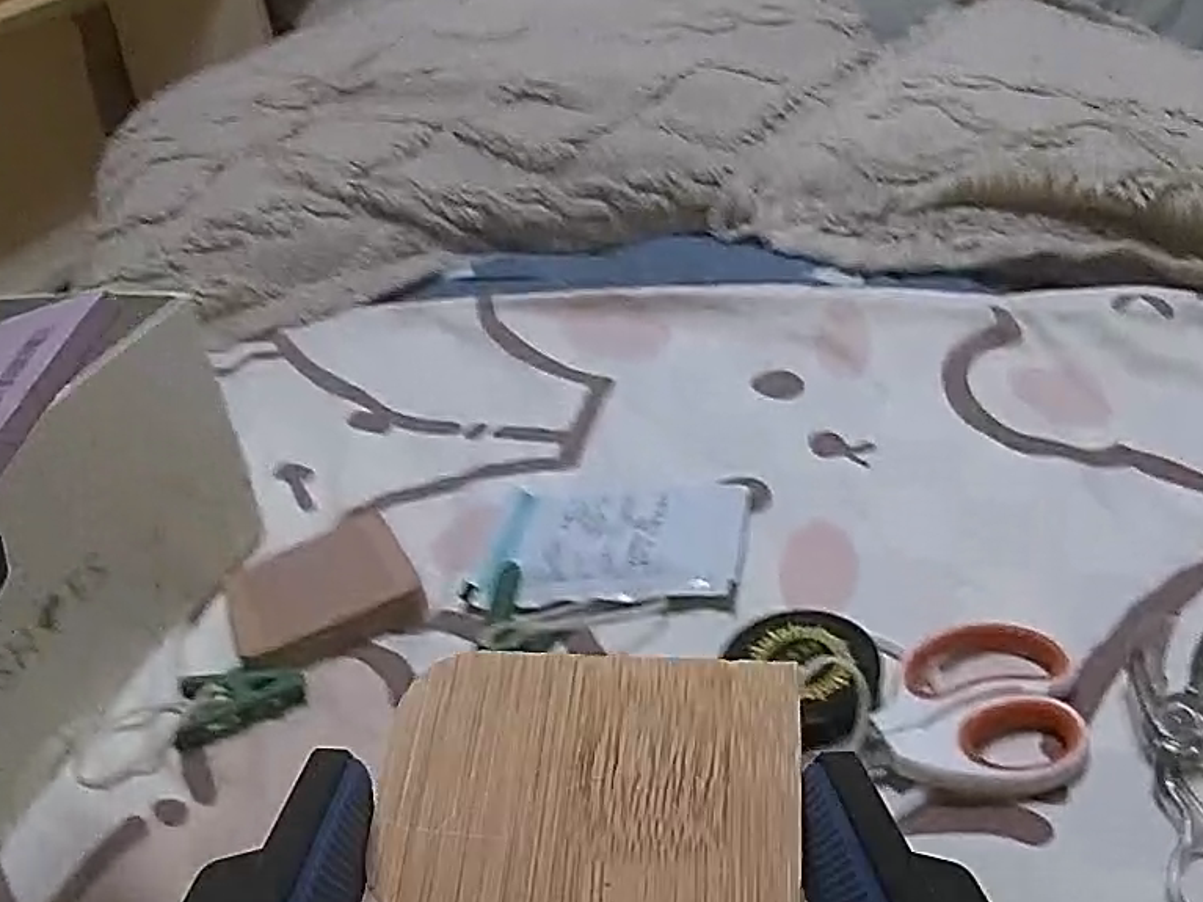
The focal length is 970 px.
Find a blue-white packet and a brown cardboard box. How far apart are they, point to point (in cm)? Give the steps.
Blue-white packet: pixel (628, 546), depth ≈ 34.5 cm
Brown cardboard box: pixel (330, 609), depth ≈ 34.9 cm
Difference across the image ≈ 11.2 cm
Depth difference = 34.9 - 34.5 = 0.4 cm
Straight-line distance = √(difference across the image² + depth difference²) = √(11.2² + 0.4²) = 11.2 cm
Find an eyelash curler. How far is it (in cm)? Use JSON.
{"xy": [1189, 731], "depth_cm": 22.1}
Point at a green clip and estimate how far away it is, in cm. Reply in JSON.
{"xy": [243, 698], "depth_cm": 32.1}
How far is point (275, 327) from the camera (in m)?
0.58
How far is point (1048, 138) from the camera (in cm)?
45.1
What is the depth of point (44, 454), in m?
0.29
